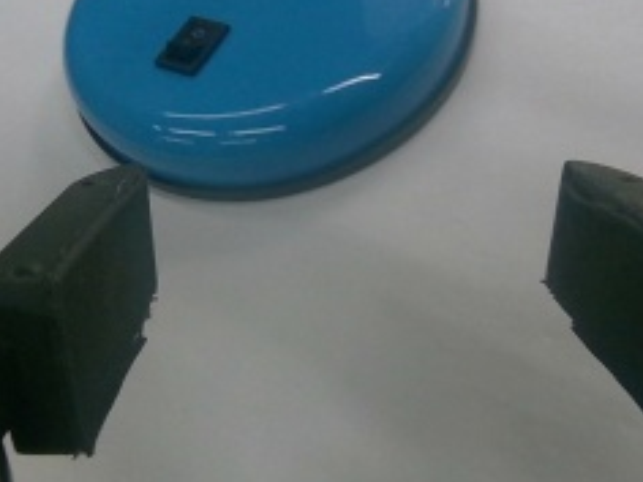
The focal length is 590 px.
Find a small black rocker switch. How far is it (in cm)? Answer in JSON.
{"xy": [192, 42], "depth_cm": 18.0}
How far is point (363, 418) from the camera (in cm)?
14.0
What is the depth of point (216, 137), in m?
0.17
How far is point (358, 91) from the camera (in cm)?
16.4
